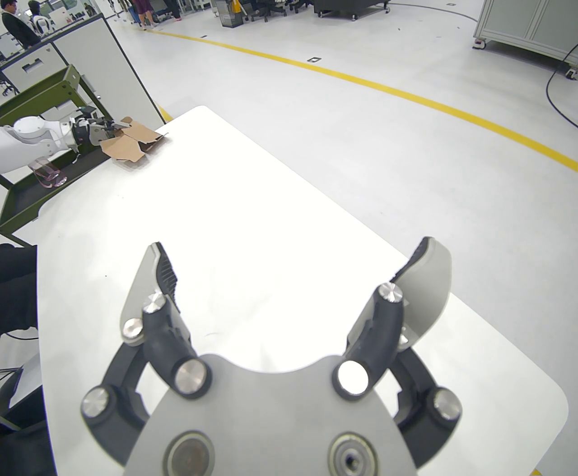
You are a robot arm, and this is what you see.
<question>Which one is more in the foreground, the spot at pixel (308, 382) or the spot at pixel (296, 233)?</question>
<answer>spot at pixel (308, 382)</answer>
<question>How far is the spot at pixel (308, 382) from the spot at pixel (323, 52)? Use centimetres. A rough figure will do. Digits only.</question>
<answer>300</answer>
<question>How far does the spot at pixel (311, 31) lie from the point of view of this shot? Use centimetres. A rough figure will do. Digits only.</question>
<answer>277</answer>
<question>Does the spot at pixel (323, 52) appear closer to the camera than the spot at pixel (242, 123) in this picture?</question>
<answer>Nope</answer>
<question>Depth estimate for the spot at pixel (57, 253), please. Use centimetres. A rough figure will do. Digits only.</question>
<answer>45</answer>
